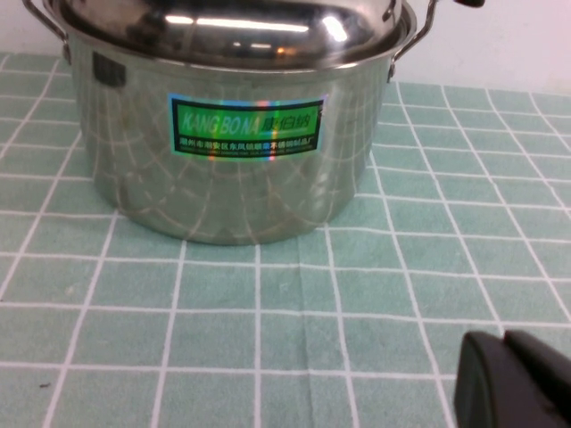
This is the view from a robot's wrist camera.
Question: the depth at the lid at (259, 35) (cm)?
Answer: Roughly 27.5 centimeters

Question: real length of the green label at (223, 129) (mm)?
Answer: Roughly 85 millimeters

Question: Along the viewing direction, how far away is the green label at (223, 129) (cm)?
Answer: Roughly 29.7 centimeters

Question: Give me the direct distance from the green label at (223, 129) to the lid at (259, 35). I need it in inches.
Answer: Roughly 2.1 inches

